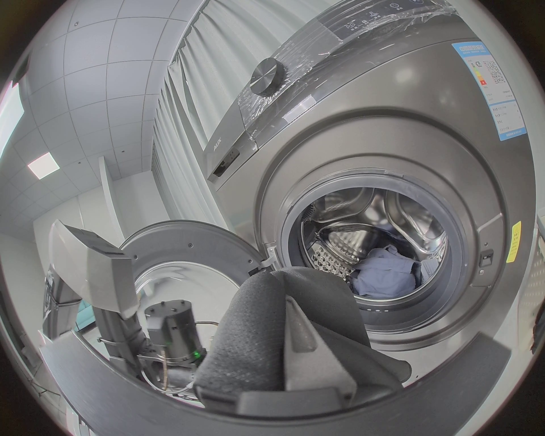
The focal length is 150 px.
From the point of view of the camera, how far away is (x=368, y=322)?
239 mm

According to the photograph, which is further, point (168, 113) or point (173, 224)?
point (168, 113)

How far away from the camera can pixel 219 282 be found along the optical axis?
29.1cm

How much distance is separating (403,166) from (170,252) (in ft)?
1.329

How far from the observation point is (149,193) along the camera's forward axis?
10.484 feet

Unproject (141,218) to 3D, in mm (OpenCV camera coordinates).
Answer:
(-3337, 34, 2956)

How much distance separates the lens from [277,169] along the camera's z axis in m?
0.242

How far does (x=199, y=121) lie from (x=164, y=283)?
1.479m

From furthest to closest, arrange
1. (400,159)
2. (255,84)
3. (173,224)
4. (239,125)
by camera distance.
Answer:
(173,224) > (239,125) > (255,84) > (400,159)

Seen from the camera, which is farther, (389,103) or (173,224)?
(173,224)

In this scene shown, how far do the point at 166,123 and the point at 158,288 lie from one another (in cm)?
231.1

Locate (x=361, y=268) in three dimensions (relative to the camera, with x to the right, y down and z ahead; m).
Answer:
(0.278, 0.161, 0.408)

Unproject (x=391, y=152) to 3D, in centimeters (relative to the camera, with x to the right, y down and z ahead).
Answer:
(13.3, -7.3, 13.1)

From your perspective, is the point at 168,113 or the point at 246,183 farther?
the point at 168,113

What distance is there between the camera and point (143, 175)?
3.179 metres

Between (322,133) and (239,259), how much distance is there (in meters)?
0.277

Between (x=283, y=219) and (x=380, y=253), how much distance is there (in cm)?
35.2

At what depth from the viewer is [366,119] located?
0.427 ft

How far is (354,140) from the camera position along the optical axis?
0.498ft

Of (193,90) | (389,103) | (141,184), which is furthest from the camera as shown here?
(141,184)

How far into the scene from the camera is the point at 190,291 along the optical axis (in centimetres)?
26.8

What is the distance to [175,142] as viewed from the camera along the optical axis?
1484mm

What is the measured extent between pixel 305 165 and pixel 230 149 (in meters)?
0.157
